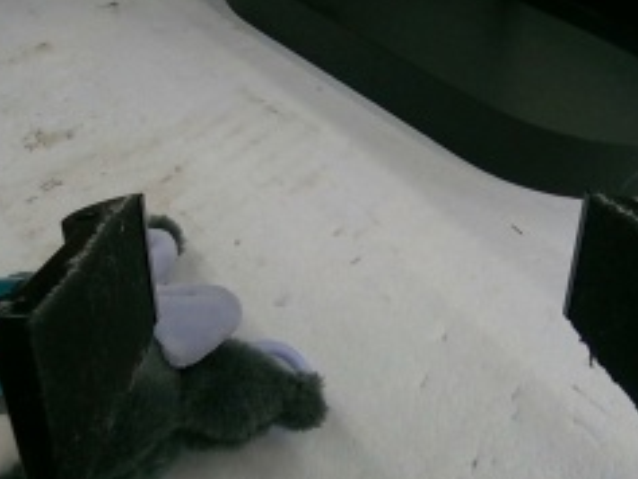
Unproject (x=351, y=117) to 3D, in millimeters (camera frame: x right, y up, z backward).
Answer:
(15, 56, -269)

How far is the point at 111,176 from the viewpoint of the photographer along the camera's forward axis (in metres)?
0.240

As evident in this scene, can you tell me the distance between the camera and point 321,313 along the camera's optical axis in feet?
0.650

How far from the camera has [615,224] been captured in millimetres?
94

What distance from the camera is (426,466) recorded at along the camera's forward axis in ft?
0.541

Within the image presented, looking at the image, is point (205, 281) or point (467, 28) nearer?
point (205, 281)

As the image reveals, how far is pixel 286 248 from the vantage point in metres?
0.217

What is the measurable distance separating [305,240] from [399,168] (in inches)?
2.22

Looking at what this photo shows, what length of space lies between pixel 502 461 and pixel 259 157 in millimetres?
151

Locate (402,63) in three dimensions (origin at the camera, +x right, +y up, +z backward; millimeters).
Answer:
(35, 75, -251)

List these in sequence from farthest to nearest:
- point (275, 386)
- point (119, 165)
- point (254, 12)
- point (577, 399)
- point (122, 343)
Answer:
point (254, 12) > point (119, 165) > point (577, 399) > point (275, 386) > point (122, 343)

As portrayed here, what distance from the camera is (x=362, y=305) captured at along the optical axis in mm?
201

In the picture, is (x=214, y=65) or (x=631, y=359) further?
(x=214, y=65)

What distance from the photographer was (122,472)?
12.9cm

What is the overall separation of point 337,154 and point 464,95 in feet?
0.186

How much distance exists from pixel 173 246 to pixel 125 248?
7.6 cm

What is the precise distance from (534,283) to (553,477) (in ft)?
0.228

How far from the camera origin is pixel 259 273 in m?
0.209

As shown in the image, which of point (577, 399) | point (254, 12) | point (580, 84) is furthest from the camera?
point (254, 12)

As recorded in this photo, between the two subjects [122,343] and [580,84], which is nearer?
[122,343]

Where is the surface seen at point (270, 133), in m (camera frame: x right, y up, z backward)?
(-0.021, 0.047, -0.260)

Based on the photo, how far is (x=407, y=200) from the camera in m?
0.235

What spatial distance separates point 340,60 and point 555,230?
12.6 cm
